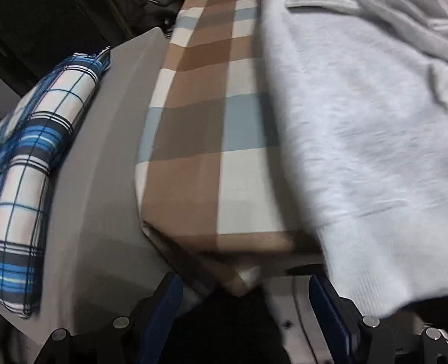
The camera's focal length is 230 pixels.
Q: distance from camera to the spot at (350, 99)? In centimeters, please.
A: 14.4 cm.
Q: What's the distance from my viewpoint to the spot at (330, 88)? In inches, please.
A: 6.0 in.
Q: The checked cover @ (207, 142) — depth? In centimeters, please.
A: 17.2 cm.
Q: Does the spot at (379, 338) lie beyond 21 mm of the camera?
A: Yes.
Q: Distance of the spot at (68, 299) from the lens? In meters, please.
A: 0.114 m.
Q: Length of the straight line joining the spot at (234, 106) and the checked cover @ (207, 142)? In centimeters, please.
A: 3.9 cm.
